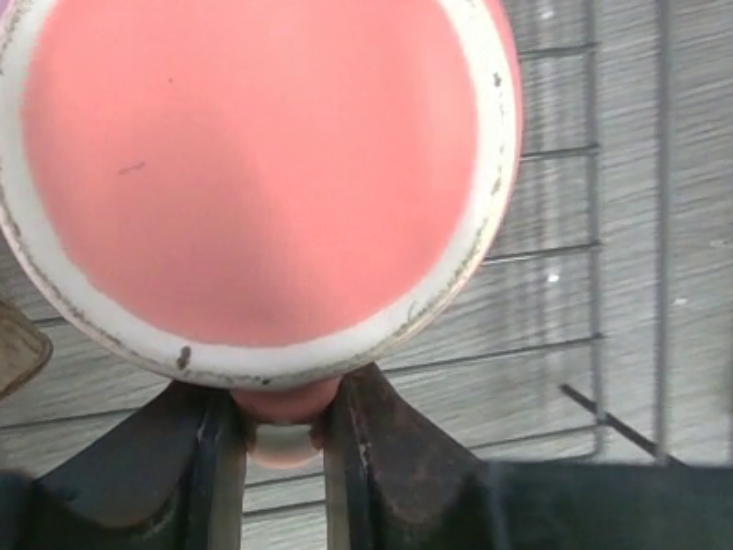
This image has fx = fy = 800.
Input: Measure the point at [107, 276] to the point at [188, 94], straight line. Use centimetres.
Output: It's about 2.3 centimetres.
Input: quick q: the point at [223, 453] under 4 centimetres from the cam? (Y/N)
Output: N
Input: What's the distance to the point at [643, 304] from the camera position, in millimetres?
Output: The camera is 288 millimetres from the point at [643, 304].
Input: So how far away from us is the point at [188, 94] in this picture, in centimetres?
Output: 8.3 centimetres from the camera.
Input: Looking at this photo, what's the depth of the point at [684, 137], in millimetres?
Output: It's about 276 millimetres away.
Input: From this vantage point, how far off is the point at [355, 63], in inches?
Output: 3.3 inches from the camera.
